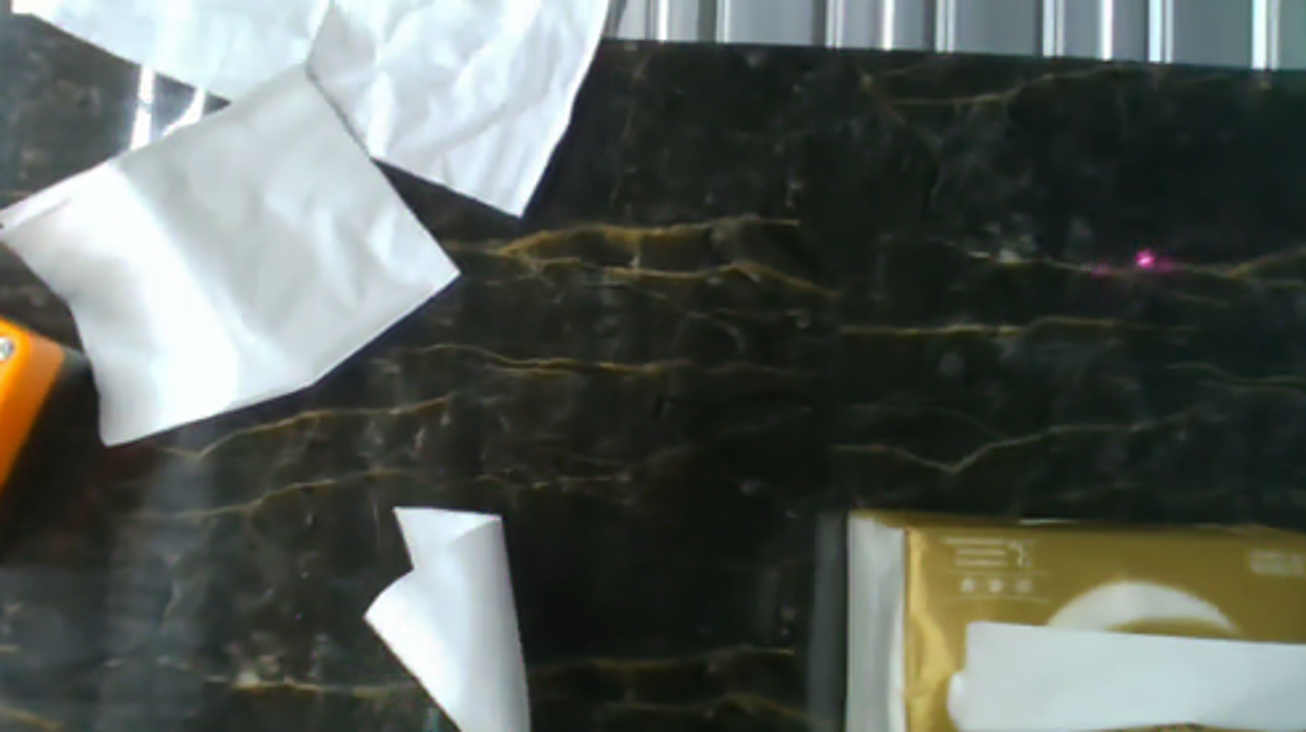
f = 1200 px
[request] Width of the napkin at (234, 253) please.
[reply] Probably around 11.1 cm.
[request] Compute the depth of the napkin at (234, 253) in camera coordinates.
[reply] I'd estimate 38.2 cm.
